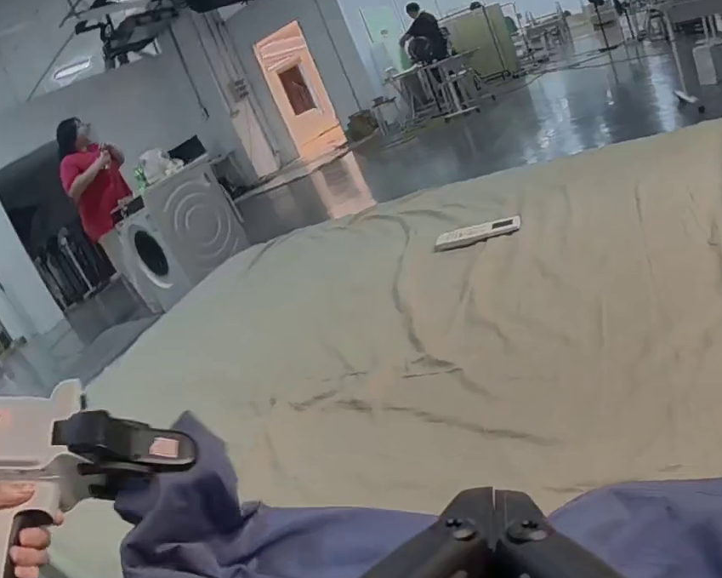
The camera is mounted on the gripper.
Depth of the point at (x=308, y=243) from the viewer? I need it in cm. Leave out the unit. -> 136.4
How far back from the lens is the point at (x=336, y=319)? I need it in cm. Leave out the unit. -> 81.7
In terms of distance from the camera, by what margin does the point at (x=67, y=268) exceed the point at (x=639, y=382)? I need it in cm. Leave out the unit. -> 589.7
Identify the one closer to the camera: the point at (x=315, y=307) or the point at (x=353, y=251). -> point at (x=315, y=307)
Give me the range from the camera to the point at (x=319, y=146). I need it in cm. Leave out the unit. -> 716.0
The point at (x=353, y=251) is how far from the point at (x=315, y=307)? I need it in cm. Leave out the unit. -> 23.4
